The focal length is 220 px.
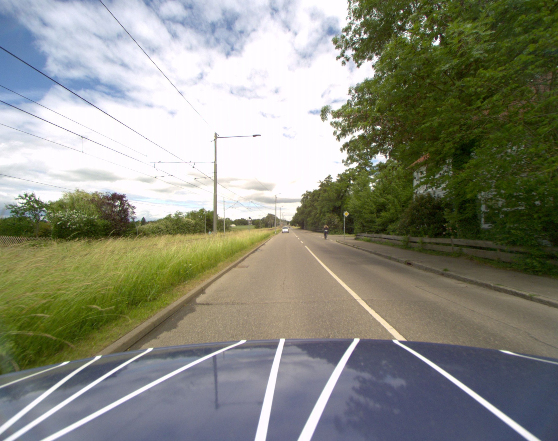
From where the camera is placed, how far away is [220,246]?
9787 mm

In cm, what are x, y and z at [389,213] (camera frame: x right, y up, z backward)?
(1069, 60, -2099)

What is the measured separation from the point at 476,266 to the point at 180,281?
10050mm

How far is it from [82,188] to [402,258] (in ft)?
246

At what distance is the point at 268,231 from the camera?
3144cm

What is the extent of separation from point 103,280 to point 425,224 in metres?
16.4

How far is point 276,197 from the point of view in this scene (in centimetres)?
4804

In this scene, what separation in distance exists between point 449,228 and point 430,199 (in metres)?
3.43

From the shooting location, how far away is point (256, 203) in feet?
164

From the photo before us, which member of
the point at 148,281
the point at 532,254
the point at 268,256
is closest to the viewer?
the point at 148,281

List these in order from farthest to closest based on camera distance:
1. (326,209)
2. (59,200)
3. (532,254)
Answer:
1. (59,200)
2. (326,209)
3. (532,254)

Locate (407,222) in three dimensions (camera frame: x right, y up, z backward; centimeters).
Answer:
(840, -11, -1417)

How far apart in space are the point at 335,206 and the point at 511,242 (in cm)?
4408

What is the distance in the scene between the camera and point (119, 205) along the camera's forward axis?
93.6 ft

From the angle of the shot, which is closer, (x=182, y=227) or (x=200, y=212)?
(x=182, y=227)

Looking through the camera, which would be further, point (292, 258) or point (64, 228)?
point (64, 228)

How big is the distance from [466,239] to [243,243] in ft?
38.6

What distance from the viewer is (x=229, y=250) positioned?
38.0 ft

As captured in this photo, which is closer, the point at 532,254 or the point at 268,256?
the point at 532,254

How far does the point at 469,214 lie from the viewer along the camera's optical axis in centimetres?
866

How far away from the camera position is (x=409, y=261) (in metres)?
9.23

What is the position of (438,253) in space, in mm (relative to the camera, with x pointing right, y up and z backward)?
(7813, -1610, -10557)

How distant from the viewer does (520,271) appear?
6.46 metres
